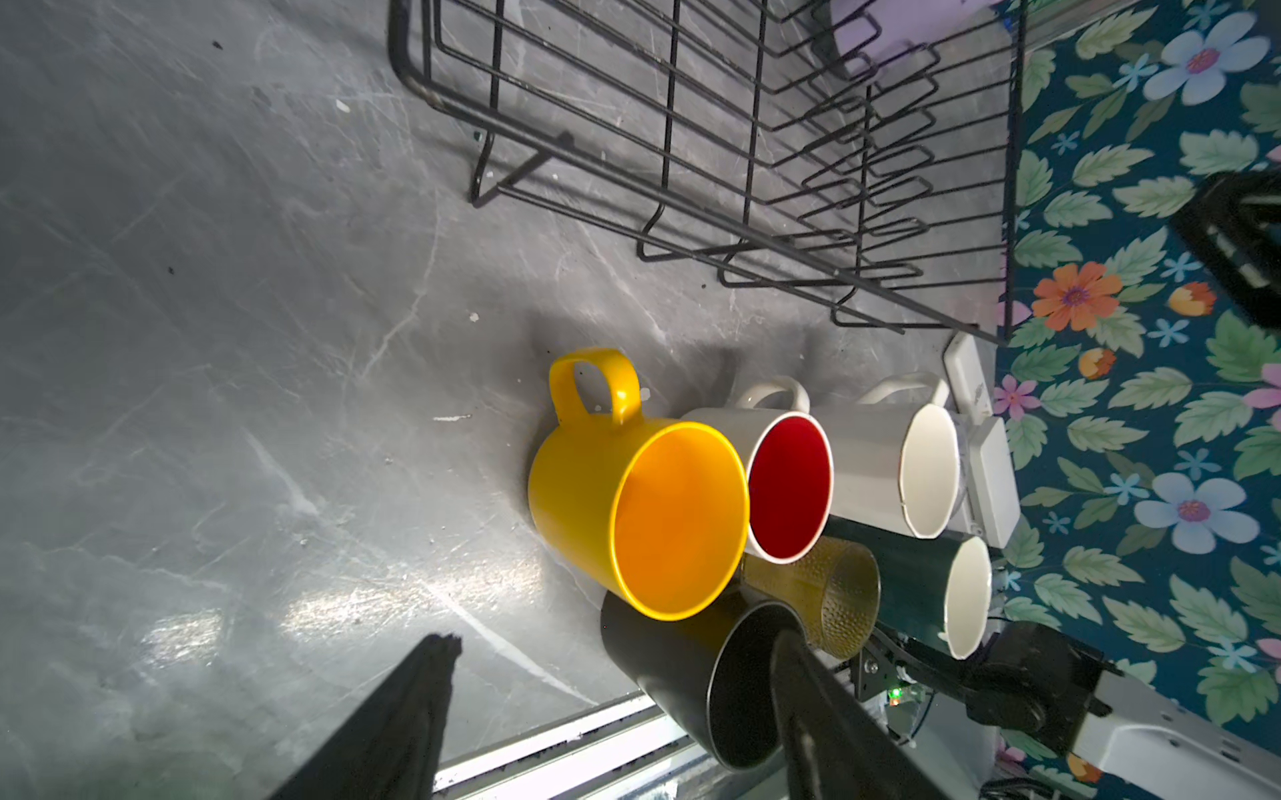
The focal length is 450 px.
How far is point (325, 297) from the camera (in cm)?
20.4
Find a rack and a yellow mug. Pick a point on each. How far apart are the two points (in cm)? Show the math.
Rack: at (780, 159), depth: about 37.1 cm
Yellow mug: at (664, 523), depth: about 24.7 cm
Difference in the image plane: about 27.6 cm
Depth difference = 37.1 - 24.7 = 12.4 cm
Straight-line distance = sqrt(difference in the image plane^2 + depth difference^2) = sqrt(27.6^2 + 12.4^2) = 30.3 cm
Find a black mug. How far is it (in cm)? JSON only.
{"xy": [696, 662], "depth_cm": 22.4}
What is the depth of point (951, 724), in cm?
57.2
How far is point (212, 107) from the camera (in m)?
0.181
